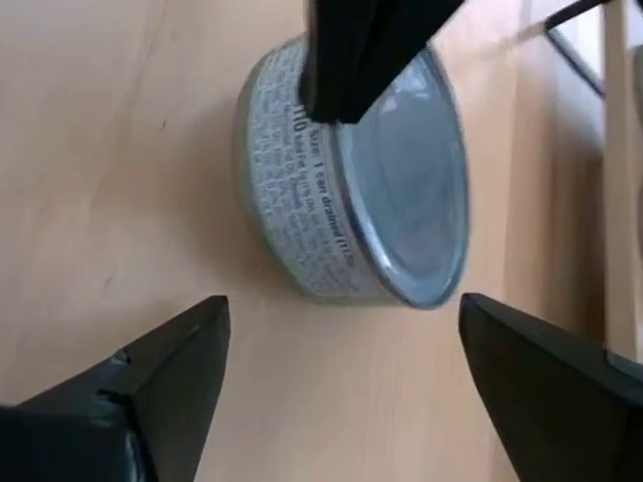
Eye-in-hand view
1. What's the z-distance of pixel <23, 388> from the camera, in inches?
About 3.7 in from the camera.
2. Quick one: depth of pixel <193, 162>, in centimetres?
Somewhere near 12.7 cm.
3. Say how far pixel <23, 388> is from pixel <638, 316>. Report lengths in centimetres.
Best guess: 24.5 cm.
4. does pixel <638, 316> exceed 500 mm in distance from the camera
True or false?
false
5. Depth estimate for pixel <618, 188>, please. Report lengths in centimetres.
Somewhere near 23.6 cm.
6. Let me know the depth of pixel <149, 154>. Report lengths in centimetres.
The camera is 11.9 cm from pixel <149, 154>.
